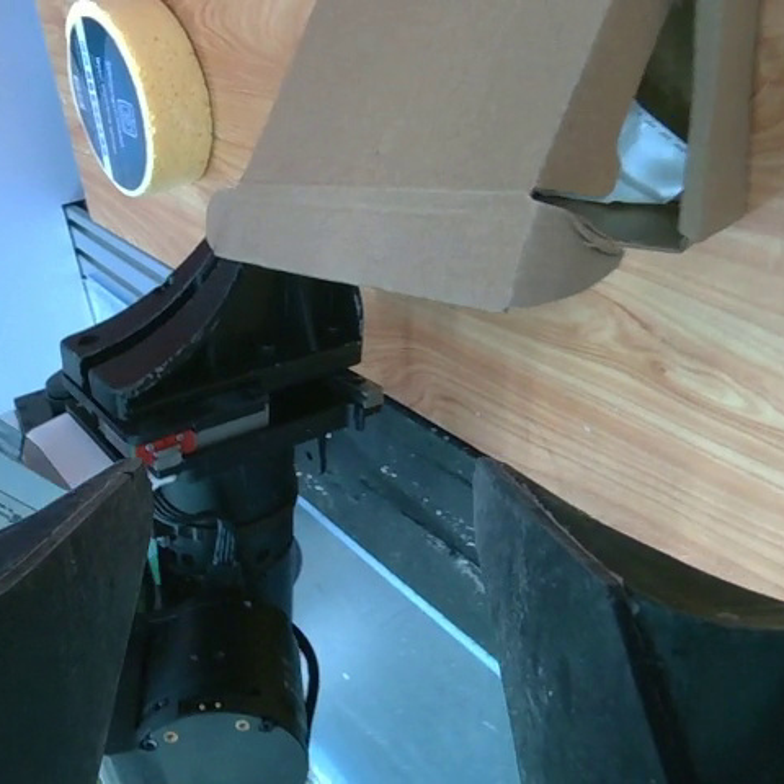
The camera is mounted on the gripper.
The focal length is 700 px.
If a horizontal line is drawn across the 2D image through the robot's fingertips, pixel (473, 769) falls below it.
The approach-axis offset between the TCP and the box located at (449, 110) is 78 millimeters.
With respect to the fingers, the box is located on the right.
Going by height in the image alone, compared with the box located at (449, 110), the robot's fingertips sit lower.
